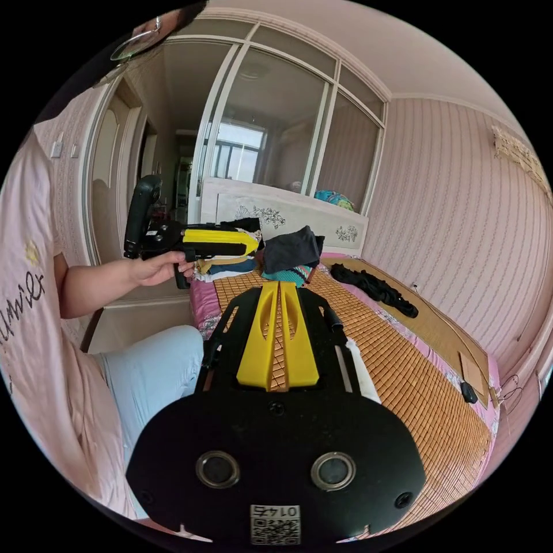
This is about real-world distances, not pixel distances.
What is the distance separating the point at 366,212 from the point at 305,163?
0.958 m

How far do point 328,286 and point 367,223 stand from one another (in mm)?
1213

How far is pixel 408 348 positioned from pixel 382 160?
191.7cm

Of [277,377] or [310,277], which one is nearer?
[277,377]

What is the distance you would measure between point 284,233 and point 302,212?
0.738 feet

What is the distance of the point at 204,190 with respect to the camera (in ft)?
2.737

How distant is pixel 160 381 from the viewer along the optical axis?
295 mm

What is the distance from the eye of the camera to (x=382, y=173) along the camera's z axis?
1.351m

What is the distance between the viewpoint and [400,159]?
1.124m

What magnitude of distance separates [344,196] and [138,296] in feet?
7.890

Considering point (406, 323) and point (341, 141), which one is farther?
point (341, 141)

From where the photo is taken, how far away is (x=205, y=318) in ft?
1.890

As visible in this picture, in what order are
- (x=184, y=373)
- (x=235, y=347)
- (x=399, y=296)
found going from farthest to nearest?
(x=399, y=296), (x=184, y=373), (x=235, y=347)

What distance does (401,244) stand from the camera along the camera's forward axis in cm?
137.9

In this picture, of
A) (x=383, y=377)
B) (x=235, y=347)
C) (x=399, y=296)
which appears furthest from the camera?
(x=399, y=296)

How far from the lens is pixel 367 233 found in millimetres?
1701

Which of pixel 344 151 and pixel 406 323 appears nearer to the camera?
pixel 406 323

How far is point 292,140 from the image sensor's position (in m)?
1.019

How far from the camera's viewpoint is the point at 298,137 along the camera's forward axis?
3.322 ft

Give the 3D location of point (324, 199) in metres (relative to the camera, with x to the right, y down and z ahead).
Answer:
(0.468, -0.812, 1.449)

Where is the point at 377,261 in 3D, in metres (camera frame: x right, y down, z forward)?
(1.157, -0.234, 1.653)

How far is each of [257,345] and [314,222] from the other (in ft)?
4.514

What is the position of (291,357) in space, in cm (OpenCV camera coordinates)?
(0.6, 3.3, 6.7)
